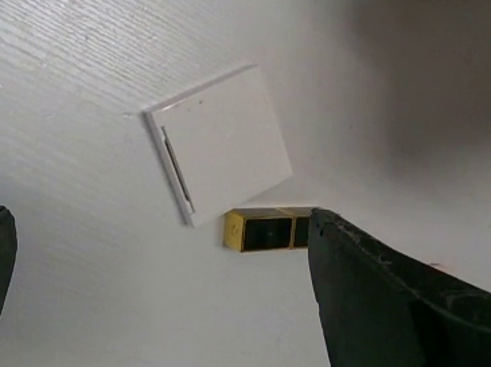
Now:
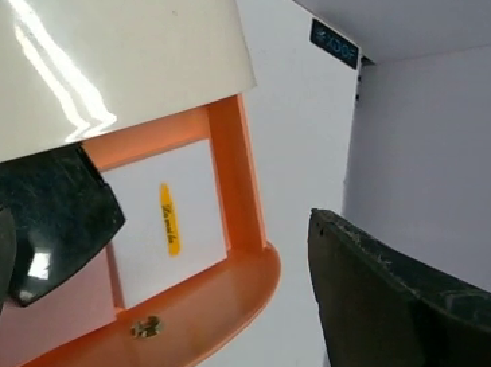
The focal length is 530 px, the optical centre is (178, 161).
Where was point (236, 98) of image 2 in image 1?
out of view
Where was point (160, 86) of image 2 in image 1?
out of view
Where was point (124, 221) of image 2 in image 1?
out of view
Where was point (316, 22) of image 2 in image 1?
out of view
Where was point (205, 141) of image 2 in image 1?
out of view
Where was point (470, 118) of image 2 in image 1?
out of view
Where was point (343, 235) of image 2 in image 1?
on the gripper
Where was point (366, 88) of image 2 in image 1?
out of view
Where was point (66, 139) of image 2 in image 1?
out of view
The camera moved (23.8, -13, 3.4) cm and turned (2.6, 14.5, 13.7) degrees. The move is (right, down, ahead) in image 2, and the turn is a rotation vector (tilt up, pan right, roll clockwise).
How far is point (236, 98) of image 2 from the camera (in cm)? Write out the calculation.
In image 1: out of view, so can't triangulate
Estimated depth ≈ 29.7 cm
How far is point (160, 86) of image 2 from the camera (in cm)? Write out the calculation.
In image 1: out of view, so can't triangulate
Estimated depth ≈ 20.0 cm
